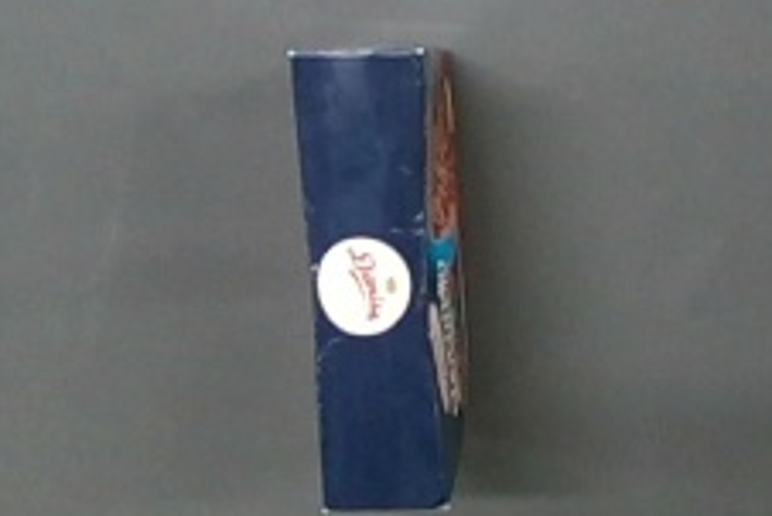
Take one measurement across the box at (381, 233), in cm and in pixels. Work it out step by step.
True size: about 15.8 cm
Edge pixels: (369, 50), (401, 507)
Size in pixels = sqrt((401 - 369)^2 + (507 - 50)^2) = 458 px
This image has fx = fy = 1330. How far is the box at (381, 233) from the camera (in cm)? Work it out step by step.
Depth = focal length * true size / size in pixels = 1330 * 15.8 / 458 = 45.9 cm
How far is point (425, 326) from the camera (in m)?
0.454
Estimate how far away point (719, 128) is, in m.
0.544
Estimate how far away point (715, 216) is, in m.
0.549
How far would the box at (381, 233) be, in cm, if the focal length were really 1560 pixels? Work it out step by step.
Depth = focal length * true size / size in pixels = 1560 * 15.8 / 458 = 53.8 cm
